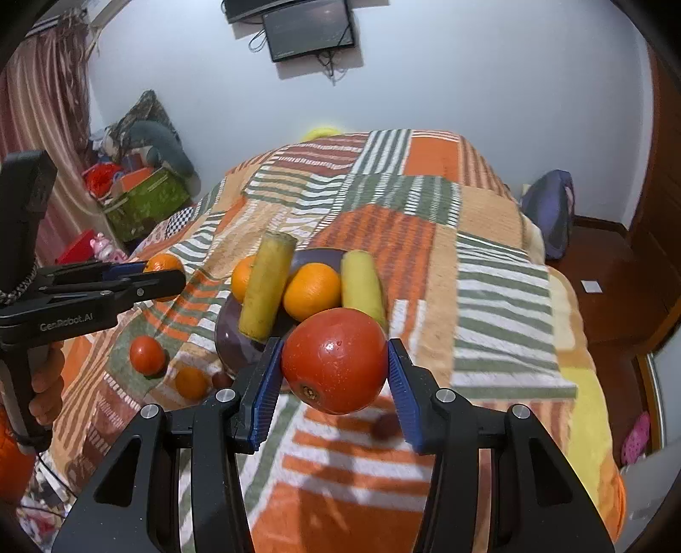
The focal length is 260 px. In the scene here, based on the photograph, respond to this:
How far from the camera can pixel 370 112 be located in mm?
1068

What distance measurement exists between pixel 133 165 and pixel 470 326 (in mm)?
1745

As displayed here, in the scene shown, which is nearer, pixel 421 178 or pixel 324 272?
pixel 324 272

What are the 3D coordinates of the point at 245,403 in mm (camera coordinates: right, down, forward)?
(-27, 38, 73)

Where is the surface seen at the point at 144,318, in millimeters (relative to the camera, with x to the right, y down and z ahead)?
(-279, 55, 316)

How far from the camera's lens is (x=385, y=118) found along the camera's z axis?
107.5 cm

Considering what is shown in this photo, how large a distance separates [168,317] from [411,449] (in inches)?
13.70

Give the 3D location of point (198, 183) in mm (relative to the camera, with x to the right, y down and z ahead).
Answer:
(-898, -663, 1510)

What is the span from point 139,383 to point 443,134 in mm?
777

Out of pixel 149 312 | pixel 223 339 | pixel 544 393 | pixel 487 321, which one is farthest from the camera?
pixel 149 312

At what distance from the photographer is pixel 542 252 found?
392 millimetres

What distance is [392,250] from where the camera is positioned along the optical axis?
0.346 m

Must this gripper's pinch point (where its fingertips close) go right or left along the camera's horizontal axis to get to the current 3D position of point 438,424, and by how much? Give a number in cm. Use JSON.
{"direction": "right", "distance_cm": 2.9}

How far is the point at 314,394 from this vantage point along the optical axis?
95 mm

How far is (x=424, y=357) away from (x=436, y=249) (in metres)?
0.175

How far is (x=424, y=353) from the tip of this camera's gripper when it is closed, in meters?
0.117

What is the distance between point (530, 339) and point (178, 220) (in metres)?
1.085

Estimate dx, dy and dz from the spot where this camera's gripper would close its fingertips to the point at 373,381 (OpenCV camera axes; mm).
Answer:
(14, 1, -34)

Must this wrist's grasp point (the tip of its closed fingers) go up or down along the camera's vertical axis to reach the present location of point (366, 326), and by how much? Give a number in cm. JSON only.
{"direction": "up", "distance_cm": 1.9}

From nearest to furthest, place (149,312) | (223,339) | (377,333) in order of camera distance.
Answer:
(377,333)
(223,339)
(149,312)

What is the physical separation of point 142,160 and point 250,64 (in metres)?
0.856

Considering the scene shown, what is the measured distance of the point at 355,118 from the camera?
110.3 centimetres

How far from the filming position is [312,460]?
6.63 inches

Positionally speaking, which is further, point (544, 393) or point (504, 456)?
point (544, 393)

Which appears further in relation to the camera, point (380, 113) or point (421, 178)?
point (380, 113)

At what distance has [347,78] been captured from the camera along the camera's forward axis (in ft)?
3.149

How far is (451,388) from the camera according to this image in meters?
0.193
